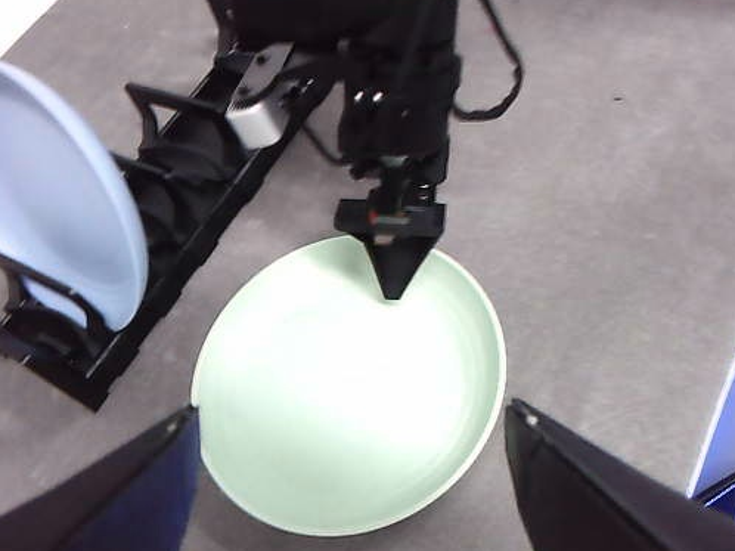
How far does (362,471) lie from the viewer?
15.79 inches

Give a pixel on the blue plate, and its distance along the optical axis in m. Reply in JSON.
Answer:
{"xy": [34, 179], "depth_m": 0.470}

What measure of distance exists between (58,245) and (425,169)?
28.9 cm

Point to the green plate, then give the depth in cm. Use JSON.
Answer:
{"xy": [343, 420], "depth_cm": 42.4}

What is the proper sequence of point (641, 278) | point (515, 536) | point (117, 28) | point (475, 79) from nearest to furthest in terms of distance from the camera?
point (515, 536)
point (641, 278)
point (475, 79)
point (117, 28)

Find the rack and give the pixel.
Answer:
(188,179)

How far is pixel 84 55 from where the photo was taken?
717mm

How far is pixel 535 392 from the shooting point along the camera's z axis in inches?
15.77

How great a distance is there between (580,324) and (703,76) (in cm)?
22.1

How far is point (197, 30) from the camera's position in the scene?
689 mm

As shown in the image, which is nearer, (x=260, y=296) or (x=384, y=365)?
(x=384, y=365)

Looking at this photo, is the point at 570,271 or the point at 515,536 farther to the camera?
the point at 570,271

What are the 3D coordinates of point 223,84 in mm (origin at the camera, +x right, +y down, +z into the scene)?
(-131, -174, 614)

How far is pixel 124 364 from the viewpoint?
1.590ft

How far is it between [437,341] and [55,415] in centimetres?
28.1

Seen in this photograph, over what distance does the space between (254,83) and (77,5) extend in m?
0.546

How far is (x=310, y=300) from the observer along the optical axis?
0.474 meters

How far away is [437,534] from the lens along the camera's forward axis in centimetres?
37.4

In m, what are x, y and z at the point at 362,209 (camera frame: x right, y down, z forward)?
(-0.003, -0.041, 0.412)

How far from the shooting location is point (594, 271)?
1.422 feet
